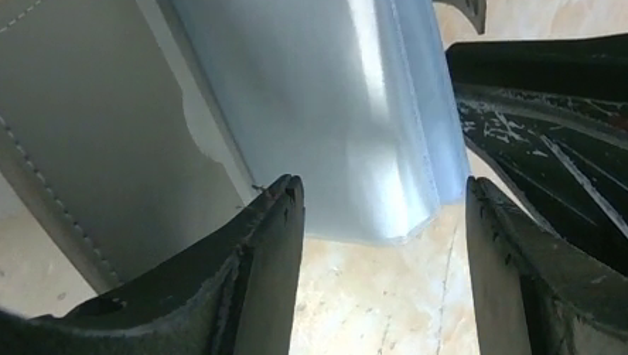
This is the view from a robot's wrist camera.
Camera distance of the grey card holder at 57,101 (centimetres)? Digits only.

13.5

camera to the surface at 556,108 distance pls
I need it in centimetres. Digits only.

14.6

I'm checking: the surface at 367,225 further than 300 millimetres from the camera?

no

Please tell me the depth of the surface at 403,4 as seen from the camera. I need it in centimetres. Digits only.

14.6

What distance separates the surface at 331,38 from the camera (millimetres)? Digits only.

146

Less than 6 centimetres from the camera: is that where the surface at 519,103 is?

no

